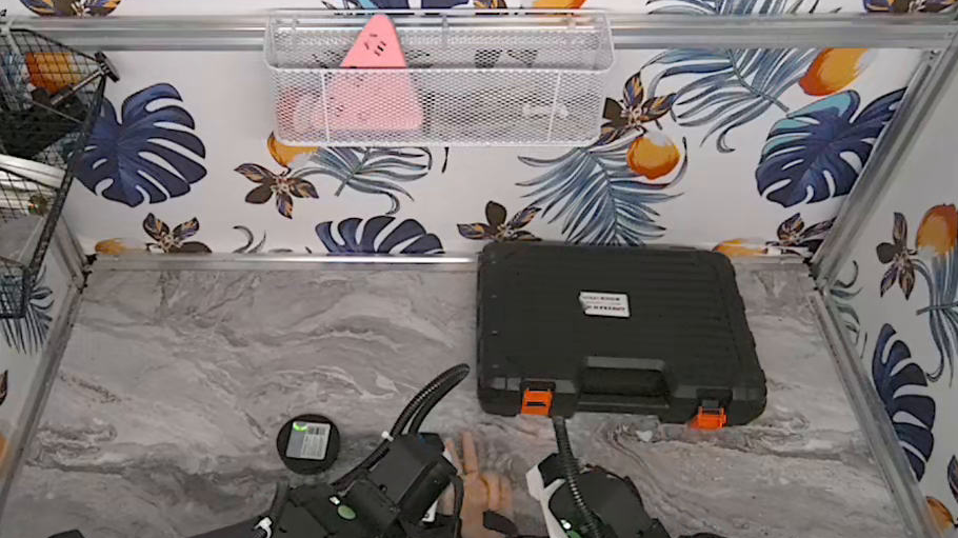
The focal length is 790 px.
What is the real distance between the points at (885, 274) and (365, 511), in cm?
87.7
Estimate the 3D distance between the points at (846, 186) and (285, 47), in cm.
83.2
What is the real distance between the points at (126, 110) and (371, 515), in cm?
70.2
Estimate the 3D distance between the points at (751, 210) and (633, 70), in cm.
33.7
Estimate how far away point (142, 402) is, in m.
1.081
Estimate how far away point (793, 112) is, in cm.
106.5
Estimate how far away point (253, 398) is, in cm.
108.3
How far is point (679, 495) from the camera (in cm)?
98.9
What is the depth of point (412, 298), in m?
1.206
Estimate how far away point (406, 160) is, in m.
1.142
